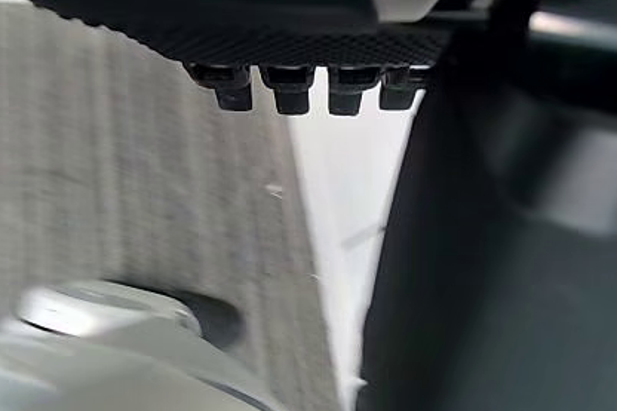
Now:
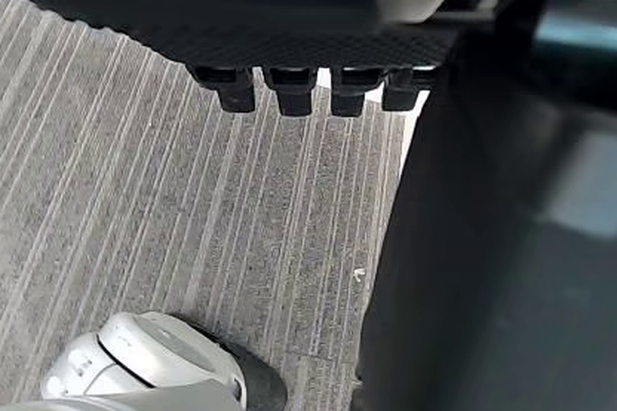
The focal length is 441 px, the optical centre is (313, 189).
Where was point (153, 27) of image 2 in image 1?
on the gripper
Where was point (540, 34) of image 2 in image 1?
on the gripper
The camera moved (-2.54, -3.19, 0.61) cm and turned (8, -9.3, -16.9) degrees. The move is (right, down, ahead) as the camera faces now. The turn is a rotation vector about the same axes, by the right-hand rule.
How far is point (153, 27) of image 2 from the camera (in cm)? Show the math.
In image 1: it moves with the camera, so can't triangulate
Estimated depth ≈ 6.2 cm
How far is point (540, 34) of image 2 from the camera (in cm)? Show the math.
In image 1: it moves with the camera, so can't triangulate
Estimated depth ≈ 4.8 cm
